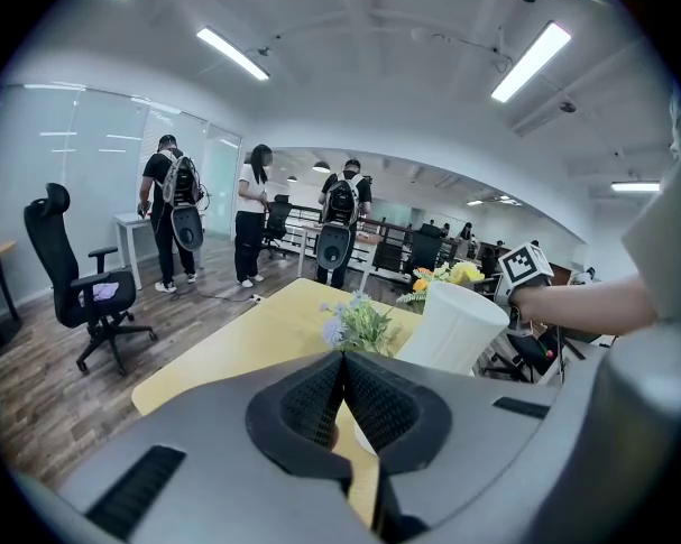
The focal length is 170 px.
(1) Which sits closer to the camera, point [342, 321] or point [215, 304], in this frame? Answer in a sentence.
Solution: Between point [342, 321] and point [215, 304], the lens is nearest to point [342, 321].
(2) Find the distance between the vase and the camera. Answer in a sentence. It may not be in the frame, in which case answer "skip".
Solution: The vase appears at a camera distance of 0.12 meters.
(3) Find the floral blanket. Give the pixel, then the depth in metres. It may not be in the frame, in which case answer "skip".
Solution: skip
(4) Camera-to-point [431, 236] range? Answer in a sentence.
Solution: The photo places point [431, 236] at a depth of 2.59 meters.
